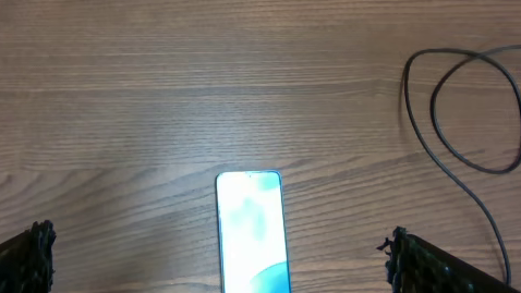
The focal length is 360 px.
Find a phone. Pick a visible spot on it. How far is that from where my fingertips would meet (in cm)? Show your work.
Where the fingertips would meet: at (220, 249), depth ≈ 9.5 cm
Phone: at (256, 277), depth ≈ 37.9 cm
Ahead = object depth − fingertip depth = 37.9 − 9.5 = 28.4 cm
Right of the fingertips ≈ 3.6 cm
Down from the fingertips ≈ 13.1 cm
Distance = √(ahead² + right² + down²) = √(28.4² + 3.6² + 13.1²) = 31.5 cm
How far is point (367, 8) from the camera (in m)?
0.498
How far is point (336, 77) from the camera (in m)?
0.463
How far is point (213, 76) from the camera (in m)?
0.430
